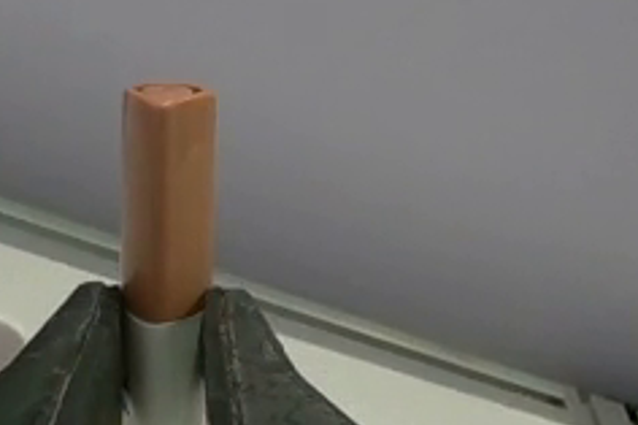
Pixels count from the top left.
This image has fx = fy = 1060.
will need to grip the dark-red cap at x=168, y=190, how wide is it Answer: 0.4 in
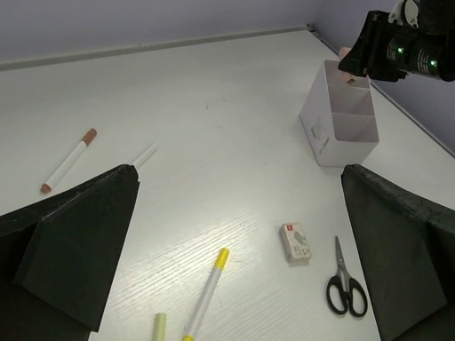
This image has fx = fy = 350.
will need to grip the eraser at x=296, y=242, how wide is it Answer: 1.3 in
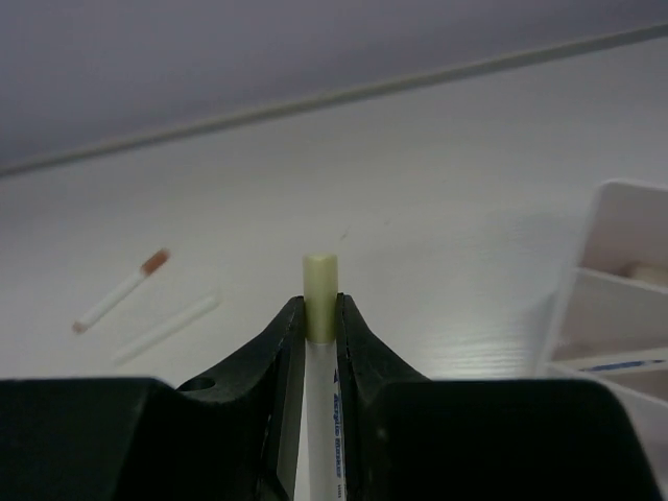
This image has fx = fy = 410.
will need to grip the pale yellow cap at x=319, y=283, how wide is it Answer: 0.4 in
